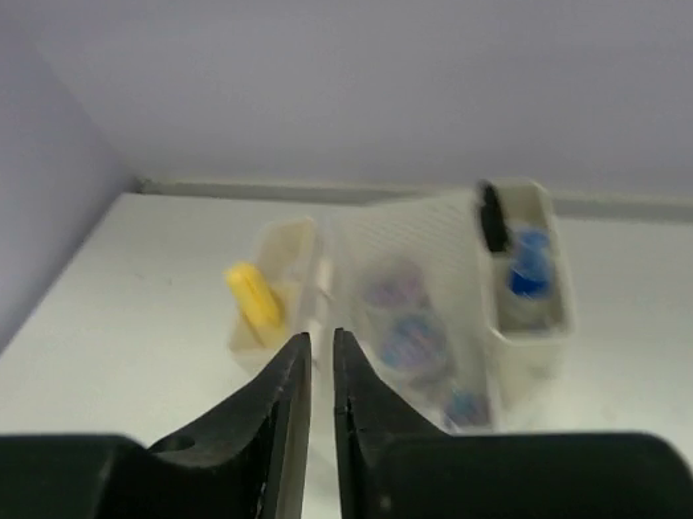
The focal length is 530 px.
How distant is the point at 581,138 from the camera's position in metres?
0.484

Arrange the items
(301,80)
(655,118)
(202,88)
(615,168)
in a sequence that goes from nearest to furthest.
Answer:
(655,118), (615,168), (301,80), (202,88)

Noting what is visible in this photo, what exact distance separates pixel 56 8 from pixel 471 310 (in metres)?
0.537

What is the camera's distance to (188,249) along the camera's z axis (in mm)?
638

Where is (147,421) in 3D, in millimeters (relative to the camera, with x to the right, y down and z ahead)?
(-189, 154, 488)

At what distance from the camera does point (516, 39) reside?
1.422ft

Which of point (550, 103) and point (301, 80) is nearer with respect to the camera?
point (550, 103)

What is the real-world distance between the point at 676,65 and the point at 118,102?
599 mm

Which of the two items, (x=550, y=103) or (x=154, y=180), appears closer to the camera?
(x=550, y=103)

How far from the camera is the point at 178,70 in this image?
1.907 feet

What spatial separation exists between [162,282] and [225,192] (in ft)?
0.542

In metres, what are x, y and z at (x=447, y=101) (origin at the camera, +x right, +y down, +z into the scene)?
(0.095, -0.150, 0.502)

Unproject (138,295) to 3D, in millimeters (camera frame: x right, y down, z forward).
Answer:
(-244, 43, 609)

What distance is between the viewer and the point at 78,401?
529mm

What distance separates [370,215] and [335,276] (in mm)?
62

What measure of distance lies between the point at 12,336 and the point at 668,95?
751 mm

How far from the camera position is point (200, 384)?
498 mm

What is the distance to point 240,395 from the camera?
0.098 meters

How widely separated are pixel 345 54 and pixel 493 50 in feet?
0.446

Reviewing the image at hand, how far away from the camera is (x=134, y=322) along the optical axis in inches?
22.94

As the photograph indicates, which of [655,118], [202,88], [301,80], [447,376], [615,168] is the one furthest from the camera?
[202,88]

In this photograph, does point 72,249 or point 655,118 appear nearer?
point 655,118

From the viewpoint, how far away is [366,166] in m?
0.606
